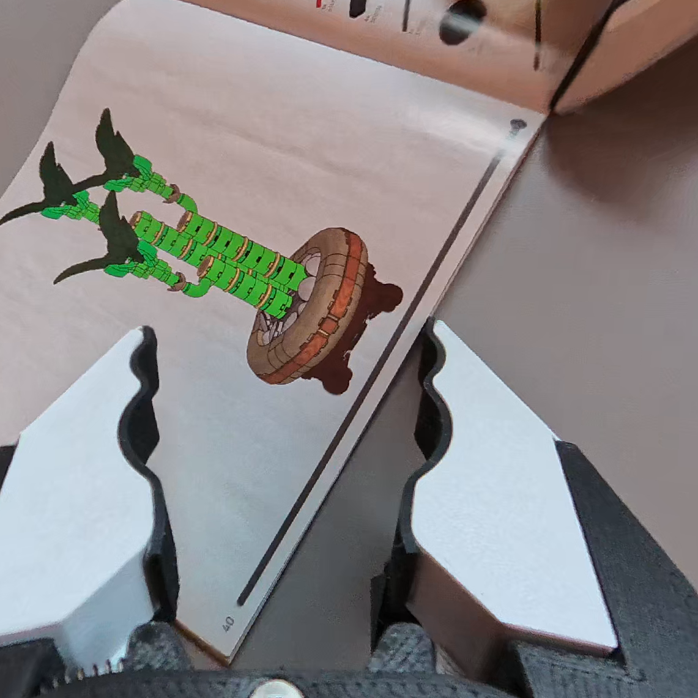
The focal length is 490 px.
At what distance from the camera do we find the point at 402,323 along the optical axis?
15.8 cm

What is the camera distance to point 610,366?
14.8cm

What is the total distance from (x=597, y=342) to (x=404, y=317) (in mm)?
55

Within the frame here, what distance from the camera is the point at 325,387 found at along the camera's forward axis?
0.507 ft

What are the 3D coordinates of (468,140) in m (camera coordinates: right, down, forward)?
(0.038, -0.068, 0.171)

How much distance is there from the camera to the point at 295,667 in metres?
0.133

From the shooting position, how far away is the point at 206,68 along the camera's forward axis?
0.629 ft

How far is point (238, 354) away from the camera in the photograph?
16.0 cm

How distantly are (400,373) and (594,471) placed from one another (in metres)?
0.072

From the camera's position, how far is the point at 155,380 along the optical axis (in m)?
0.123

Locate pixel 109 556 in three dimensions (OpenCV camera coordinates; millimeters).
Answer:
(-34, 29, 65)

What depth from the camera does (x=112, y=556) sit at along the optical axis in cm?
6.5

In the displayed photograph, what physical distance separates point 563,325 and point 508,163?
5.6 centimetres

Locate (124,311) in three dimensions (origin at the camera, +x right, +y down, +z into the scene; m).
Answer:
(-0.082, -0.014, 0.170)

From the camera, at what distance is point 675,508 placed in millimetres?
136
